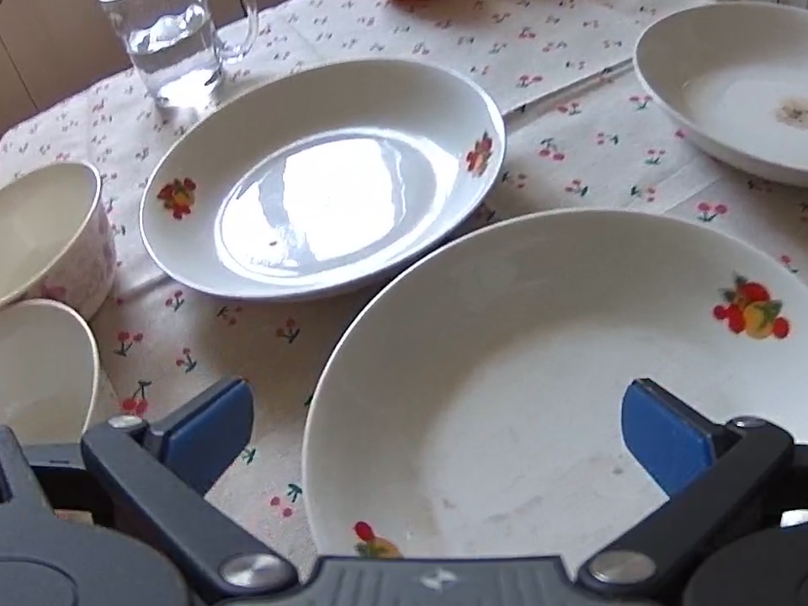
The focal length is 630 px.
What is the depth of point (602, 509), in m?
0.19
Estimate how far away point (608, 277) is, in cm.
23.7
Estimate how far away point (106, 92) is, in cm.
47.8
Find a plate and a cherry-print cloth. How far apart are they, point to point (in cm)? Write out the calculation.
Plate: pixel (330, 175), depth ≈ 33.8 cm
Cherry-print cloth: pixel (545, 38), depth ≈ 42.1 cm
Gap across the image ≈ 17.1 cm
Depth gap = 42.1 − 33.8 = 8.3 cm
Straight-line distance = √(gap across the image² + depth gap²) = √(17.1² + 8.3²) = 19.0 cm
